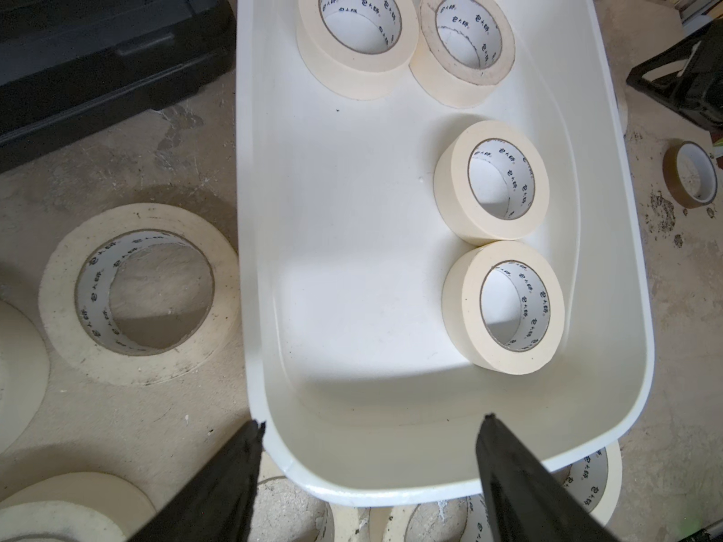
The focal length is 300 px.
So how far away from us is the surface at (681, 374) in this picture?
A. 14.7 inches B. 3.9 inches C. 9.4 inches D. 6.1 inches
A. 14.7 inches
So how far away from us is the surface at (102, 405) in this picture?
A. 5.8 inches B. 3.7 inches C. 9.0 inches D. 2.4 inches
C. 9.0 inches
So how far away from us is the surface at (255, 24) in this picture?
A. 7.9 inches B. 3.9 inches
A. 7.9 inches
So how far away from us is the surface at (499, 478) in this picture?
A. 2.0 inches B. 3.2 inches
B. 3.2 inches
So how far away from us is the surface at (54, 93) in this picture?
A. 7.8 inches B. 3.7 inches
A. 7.8 inches
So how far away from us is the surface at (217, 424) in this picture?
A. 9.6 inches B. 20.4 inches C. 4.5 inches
A. 9.6 inches
